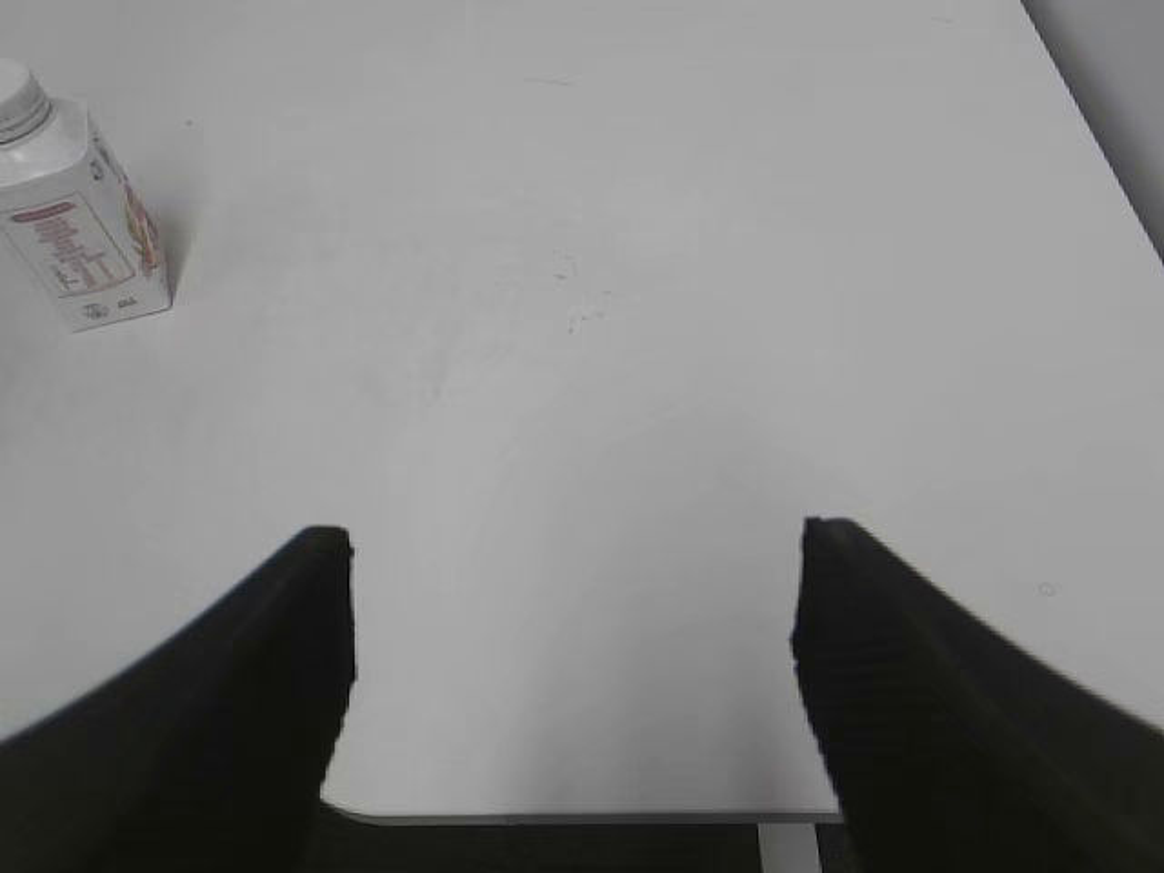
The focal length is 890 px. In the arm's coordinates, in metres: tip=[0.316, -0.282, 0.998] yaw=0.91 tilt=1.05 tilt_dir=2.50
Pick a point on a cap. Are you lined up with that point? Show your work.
Cap: pixel (20, 102)
Going straight down, the gripper lands at: (585, 869)
Gap right in the image ≈ -0.226 m
Gap up in the image ≈ 0.269 m
Image right, in the arm's axes = (cos(yaw), sin(yaw)) = (cos(0.91), sin(0.91)) = (0.614, 0.790)
Image up, in the arm's axes = (-sin(yaw), cos(yaw)) = (-0.790, 0.614)
Move = gap right * image right + gap up * image up = -0.226 * (0.614, 0.790) + 0.269 * (-0.790, 0.614) = (-0.351, -0.013) m
New position = tip + move = (0.316, -0.282) + (-0.351, -0.013) = (-0.035, -0.295) m
Length of the move = sqrt((-0.351)^2 + (-0.013)^2) = 0.351 m
Lined up (within 0.02 m)? 0.351 >= 0.02, so no
